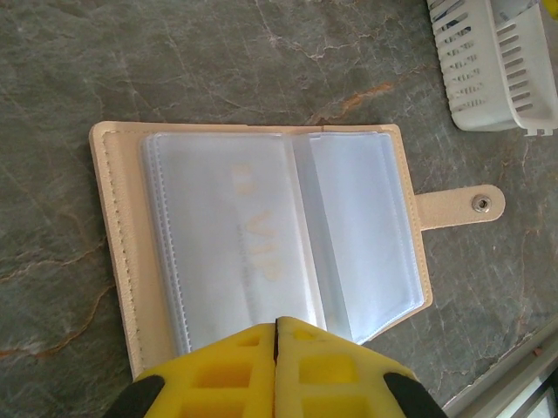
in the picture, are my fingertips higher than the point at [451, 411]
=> Yes.
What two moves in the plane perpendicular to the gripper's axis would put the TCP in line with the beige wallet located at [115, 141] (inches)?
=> The sideways and vertical offset from the gripper's axis to the beige wallet located at [115, 141] is 2.0 inches left and 1.8 inches up.
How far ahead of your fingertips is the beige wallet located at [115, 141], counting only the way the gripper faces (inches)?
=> The axial distance from the jaws to the beige wallet located at [115, 141] is 1.3 inches.
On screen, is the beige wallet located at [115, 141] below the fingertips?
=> No.
